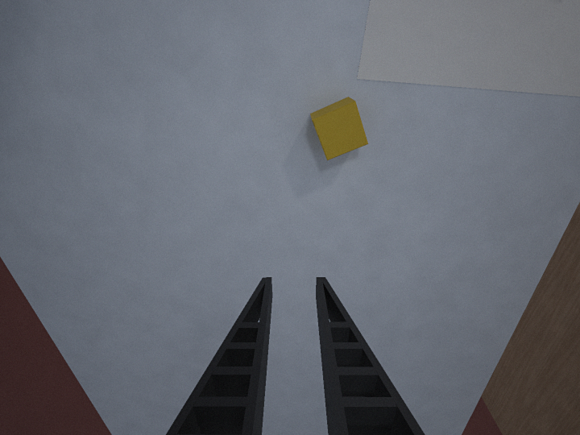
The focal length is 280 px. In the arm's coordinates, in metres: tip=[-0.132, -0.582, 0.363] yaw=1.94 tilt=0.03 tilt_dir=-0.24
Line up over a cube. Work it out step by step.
Cube: pixel (339, 128)
Where the gripper would land: (296, 133)
Gap right in the picture ≈ 0.055 m
Gap up in the picture ≈ 0.017 m
Picture right, in the arm's axes = (cos(yaw), sin(yaw)) = (cos(1.94), sin(1.94)) = (-0.361, 0.933)
Picture up, in the arm's axes = (-sin(yaw), cos(yaw)) = (-0.933, -0.361)
Move = gap right × picture right + gap up × picture up = 0.055 × (-0.361, 0.933) + 0.017 × (-0.933, -0.361) = (-0.036, 0.045) m
Goal = tip + move = (-0.132, -0.582) + (-0.036, 0.045) = (-0.168, -0.537) m
Length of the move = √((-0.036)² + 0.045²) = 0.058 m
Lined up before moving (within 0.02 m)? 0.058 ≥ 0.02, so no
